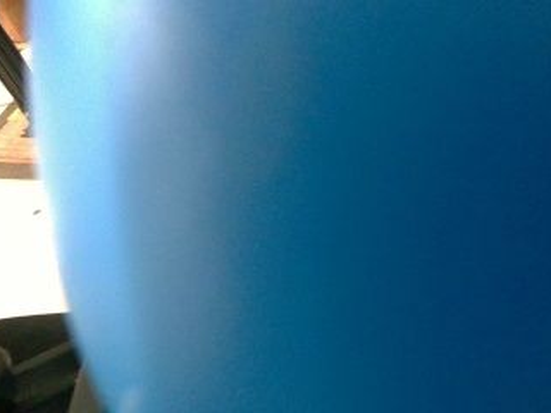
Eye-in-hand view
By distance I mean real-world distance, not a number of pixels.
(1) Please estimate how far point (310, 303) lies from point (2, 305).
Solution: They're about 134.5 cm apart.
(2) Work out how far point (9, 207) is from point (455, 176).
Solution: My estimate is 161.9 cm.
(3) Tell me the distance from the camera to point (18, 215).
Solution: 131.4 cm, roughly.
(4) Determine whether point (310, 303) or point (2, 305) is closer to the camera.
Solution: Point (310, 303).
(5) Point (446, 191) is how far from point (18, 215)?
Solution: ~156.4 cm
